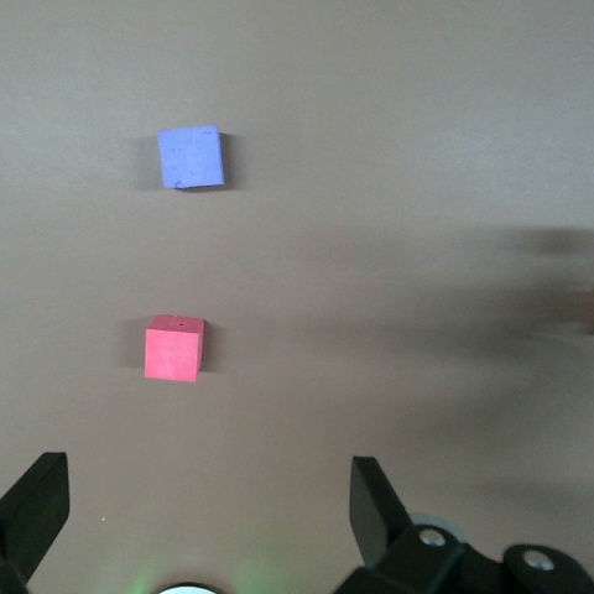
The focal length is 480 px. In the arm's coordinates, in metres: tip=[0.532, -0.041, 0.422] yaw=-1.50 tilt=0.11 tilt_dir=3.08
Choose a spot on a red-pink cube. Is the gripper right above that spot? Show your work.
Red-pink cube: at (175, 337)
Spot straight below the gripper: (236, 285)
Gap right in the image ≈ -0.070 m
Gap up in the image ≈ -0.049 m
Image right, in the arm's axes = (cos(yaw), sin(yaw)) = (cos(-1.50), sin(-1.50)) = (0.071, -0.997)
Image up, in the arm's axes = (-sin(yaw), cos(yaw)) = (0.997, 0.071)
Move = gap right × image right + gap up × image up = -0.070 × (0.071, -0.997) + (-0.049) × (0.997, 0.071) = (-0.054, 0.066) m
Goal = tip + move = (0.532, -0.041) + (-0.054, 0.066) = (0.478, 0.025) m
Distance to move = √((-0.054)² + 0.066²) = 0.085 m
Lined up (within 0.02 m)? 0.085 ≥ 0.02, so no
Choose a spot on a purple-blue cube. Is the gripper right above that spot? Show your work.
Purple-blue cube: at (191, 155)
Spot straight below the gripper: (236, 285)
Gap right in the image ≈ -0.043 m
Gap up in the image ≈ 0.146 m
Image right, in the arm's axes = (cos(yaw), sin(yaw)) = (cos(-1.50), sin(-1.50)) = (0.071, -0.997)
Image up, in the arm's axes = (-sin(yaw), cos(yaw)) = (0.997, 0.071)
Move = gap right × image right + gap up × image up = -0.043 × (0.071, -0.997) + 0.146 × (0.997, 0.071) = (0.143, 0.053) m
Goal = tip + move = (0.532, -0.041) + (0.143, 0.053) = (0.675, 0.012) m
Distance to move = √(0.143² + 0.053²) = 0.153 m
Lined up (within 0.02 m)? 0.153 ≥ 0.02, so no
